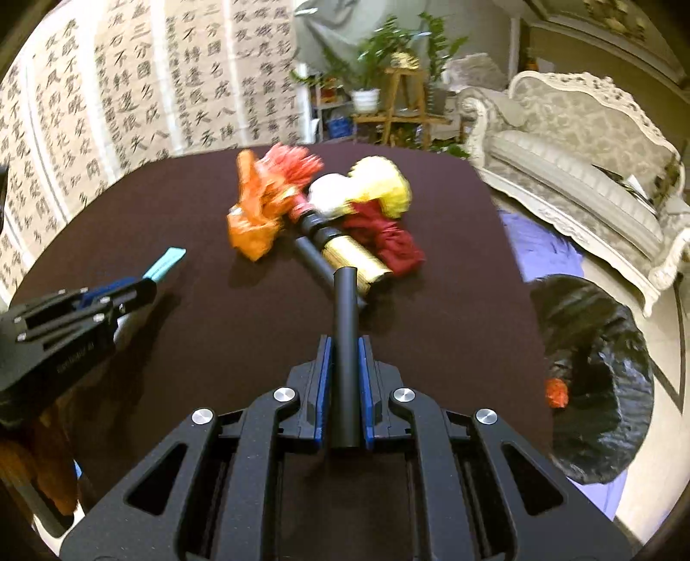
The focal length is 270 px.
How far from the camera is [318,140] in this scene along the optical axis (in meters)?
1.375

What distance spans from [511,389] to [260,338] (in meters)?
0.157

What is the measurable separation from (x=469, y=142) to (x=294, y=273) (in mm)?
1736

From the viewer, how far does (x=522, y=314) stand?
16.0 centimetres

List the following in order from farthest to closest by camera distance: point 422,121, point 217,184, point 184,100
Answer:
point 422,121 → point 184,100 → point 217,184

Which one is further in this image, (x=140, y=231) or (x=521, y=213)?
(x=521, y=213)

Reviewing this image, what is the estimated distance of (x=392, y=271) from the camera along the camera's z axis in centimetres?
18.4

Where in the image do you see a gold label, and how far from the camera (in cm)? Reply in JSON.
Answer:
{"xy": [349, 255], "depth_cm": 17.7}

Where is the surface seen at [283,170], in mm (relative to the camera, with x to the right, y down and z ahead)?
(-65, -115, 259)

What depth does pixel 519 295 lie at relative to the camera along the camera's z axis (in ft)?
0.568

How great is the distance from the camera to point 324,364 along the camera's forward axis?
0.319ft

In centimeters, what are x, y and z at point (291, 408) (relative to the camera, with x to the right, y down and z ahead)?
(-1.7, 4.0, 7.4)

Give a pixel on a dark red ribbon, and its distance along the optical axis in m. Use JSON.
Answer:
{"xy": [388, 237], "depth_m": 0.186}

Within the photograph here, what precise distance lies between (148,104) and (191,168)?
29.29 inches

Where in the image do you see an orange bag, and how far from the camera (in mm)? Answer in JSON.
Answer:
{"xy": [255, 225], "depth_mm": 197}

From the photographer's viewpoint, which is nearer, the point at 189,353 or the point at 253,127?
the point at 189,353

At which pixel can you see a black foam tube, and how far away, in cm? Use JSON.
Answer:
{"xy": [346, 311], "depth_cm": 12.8}

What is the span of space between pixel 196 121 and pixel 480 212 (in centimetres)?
113.0

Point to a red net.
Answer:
(293, 166)

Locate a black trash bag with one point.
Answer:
(595, 371)

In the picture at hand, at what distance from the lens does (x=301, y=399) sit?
0.256 feet

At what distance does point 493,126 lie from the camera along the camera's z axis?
1.252 metres

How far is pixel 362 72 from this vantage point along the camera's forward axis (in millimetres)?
1101
